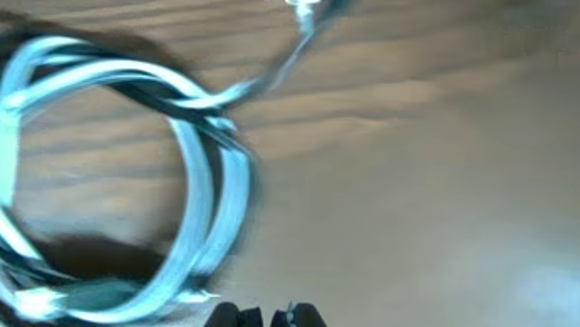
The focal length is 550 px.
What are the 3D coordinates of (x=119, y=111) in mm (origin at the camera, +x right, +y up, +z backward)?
(-76, 23, -237)

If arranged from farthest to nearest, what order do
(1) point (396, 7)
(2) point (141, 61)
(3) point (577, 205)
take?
1. (3) point (577, 205)
2. (1) point (396, 7)
3. (2) point (141, 61)

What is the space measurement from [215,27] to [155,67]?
0.041 metres

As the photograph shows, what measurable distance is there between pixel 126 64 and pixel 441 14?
19.9cm

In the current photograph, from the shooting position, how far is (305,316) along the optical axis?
0.087 m

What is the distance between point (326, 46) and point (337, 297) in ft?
0.456

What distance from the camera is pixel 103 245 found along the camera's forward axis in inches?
9.38

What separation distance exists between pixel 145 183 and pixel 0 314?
7.9 cm

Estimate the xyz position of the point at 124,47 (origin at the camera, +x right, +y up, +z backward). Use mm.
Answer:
(-73, 51, -236)

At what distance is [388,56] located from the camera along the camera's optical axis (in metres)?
0.314

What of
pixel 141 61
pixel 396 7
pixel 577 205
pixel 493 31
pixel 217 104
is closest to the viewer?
pixel 141 61

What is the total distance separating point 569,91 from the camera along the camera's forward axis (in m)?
0.404

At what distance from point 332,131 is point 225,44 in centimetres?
7.7

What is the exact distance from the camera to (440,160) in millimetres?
341

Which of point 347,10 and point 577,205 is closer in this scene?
point 347,10

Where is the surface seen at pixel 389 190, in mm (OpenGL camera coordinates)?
(58, -15, -322)

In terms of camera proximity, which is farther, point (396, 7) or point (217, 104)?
point (396, 7)

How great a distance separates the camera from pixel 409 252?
1.096ft

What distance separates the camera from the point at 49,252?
227 millimetres

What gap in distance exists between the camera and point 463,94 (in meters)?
0.348

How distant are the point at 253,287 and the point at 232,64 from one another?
0.371ft

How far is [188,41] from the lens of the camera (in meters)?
0.251

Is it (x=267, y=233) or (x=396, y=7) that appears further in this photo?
(x=396, y=7)
